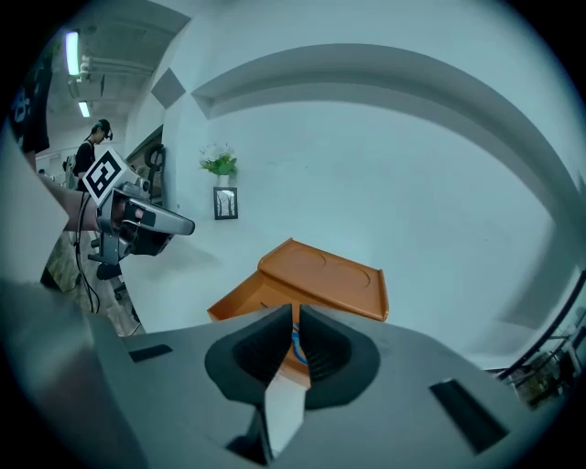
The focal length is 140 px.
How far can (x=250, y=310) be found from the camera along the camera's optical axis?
263 mm

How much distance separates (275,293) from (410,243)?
0.62 metres

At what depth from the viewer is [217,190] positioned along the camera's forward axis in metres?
0.68

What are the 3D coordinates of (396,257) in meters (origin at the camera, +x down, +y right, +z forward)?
(0.114, 0.488, 0.556)

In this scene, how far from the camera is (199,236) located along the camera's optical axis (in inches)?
20.41

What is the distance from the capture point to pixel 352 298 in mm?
244

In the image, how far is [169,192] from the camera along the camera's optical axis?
89.5 cm

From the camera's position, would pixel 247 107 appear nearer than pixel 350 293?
No

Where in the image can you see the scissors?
[296,344]

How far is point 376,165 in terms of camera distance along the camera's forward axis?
0.50m

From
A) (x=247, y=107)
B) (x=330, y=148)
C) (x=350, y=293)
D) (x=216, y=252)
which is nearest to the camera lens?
(x=350, y=293)

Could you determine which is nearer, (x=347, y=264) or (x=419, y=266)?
(x=347, y=264)

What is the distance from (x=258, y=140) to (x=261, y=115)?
6.11 inches

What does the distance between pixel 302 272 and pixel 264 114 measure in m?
0.86

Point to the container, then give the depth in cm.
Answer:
(329, 274), 30.0 cm

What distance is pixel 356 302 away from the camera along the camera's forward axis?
23.3 centimetres

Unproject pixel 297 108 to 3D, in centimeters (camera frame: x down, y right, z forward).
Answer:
(-63.8, 2.1, 56.4)

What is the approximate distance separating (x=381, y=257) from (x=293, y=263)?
0.50 m

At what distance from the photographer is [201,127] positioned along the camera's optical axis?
2.642ft
